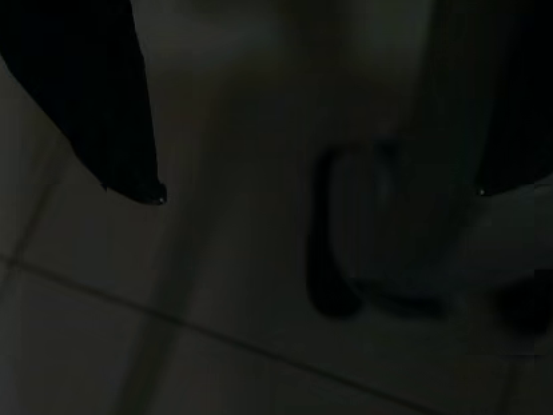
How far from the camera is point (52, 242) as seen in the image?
610 mm

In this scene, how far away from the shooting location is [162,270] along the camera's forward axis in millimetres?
607

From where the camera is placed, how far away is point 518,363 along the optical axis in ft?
1.98

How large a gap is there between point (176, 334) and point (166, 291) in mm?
50

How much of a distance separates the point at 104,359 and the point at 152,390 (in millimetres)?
65

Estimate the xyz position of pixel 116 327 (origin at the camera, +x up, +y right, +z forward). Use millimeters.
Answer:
(-137, -182, 592)

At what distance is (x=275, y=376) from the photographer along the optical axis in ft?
1.93

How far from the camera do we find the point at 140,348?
588mm

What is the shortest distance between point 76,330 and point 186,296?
0.424 feet

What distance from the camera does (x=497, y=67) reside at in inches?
3.87

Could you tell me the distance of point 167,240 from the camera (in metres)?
0.61

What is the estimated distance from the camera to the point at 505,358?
23.73 inches

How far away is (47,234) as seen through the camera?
611mm

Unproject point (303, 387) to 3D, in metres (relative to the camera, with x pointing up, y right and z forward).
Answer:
(-0.206, 0.031, 0.587)

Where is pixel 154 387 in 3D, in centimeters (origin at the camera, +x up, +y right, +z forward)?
(-20.3, -13.8, 57.9)

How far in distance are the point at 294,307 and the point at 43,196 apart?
0.32 meters

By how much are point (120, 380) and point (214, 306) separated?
134 mm
